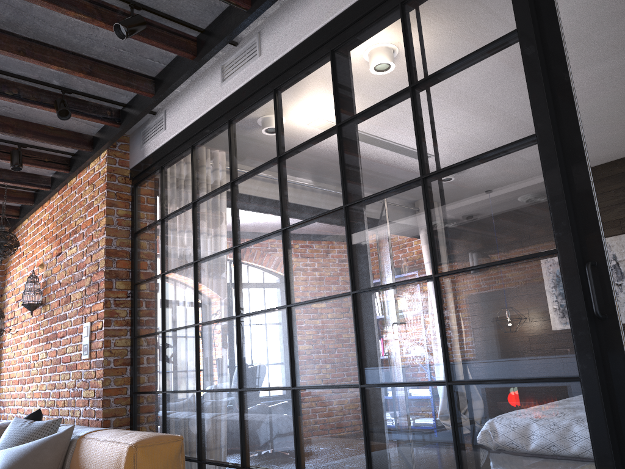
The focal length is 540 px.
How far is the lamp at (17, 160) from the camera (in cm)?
413.9
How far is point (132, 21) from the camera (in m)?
2.62
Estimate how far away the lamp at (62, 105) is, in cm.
340.1
